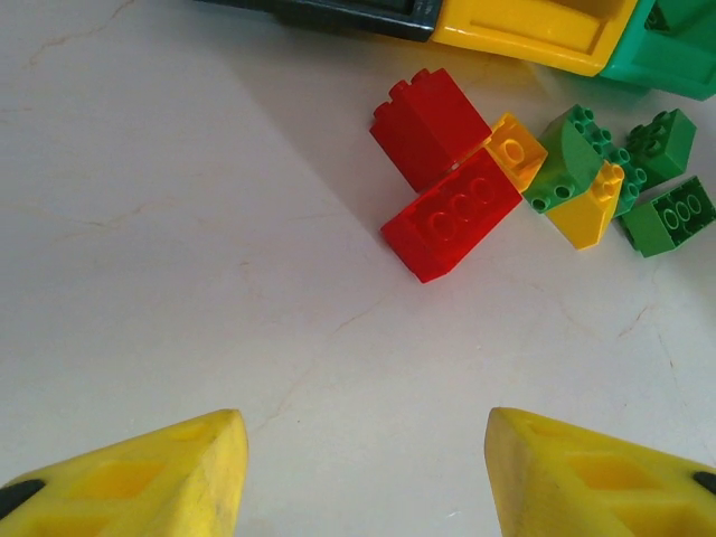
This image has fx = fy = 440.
Q: how much left or right till im lined up with the red lego at (431, 128)
Report lengths in centimetres.
A: right by 2.9 cm
Q: Are my finger tips less than 50 cm off from the green brick at (665, 223)? Write 1 for yes and 0 for no.
A: 1
Q: Does the TCP fall short of the red lego at (431, 128) after 20 cm along its heading? Write 1 for yes and 0 for no.
A: 0
